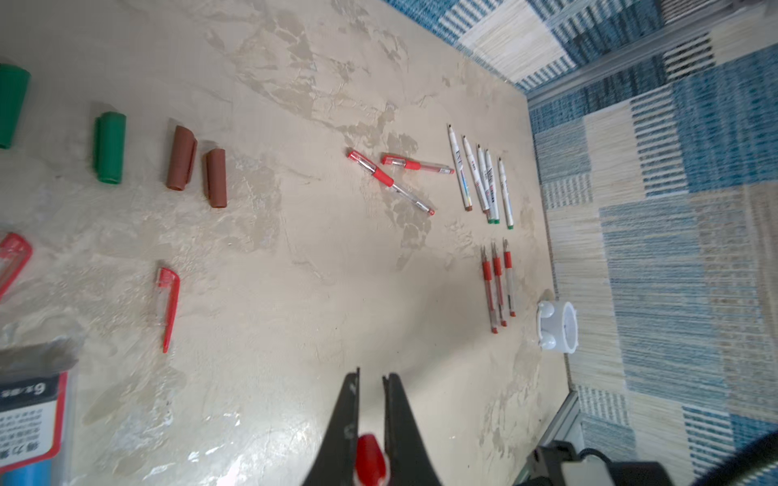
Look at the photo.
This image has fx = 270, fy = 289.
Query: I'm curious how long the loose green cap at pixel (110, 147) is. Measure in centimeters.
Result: 4.5 cm
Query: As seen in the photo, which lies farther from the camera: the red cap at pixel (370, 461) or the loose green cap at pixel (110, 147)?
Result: the loose green cap
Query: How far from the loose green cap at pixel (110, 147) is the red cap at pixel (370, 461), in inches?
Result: 8.8 in
